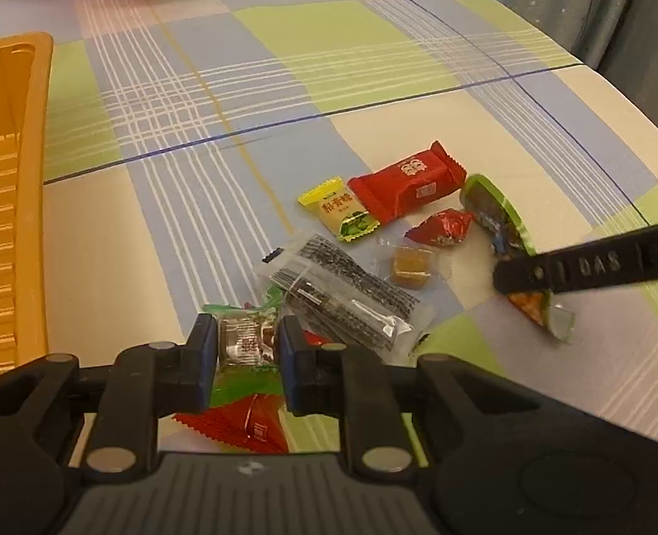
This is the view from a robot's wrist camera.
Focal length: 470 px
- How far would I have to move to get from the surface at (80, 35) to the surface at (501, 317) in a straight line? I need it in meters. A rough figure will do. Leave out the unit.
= 0.42
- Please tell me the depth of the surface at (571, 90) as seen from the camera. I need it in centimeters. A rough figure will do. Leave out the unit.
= 43
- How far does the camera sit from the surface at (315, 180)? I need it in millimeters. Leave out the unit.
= 295
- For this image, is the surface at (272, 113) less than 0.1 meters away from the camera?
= No.
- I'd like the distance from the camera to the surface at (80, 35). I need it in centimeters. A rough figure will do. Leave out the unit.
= 35
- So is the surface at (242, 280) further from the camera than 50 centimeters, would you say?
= No.
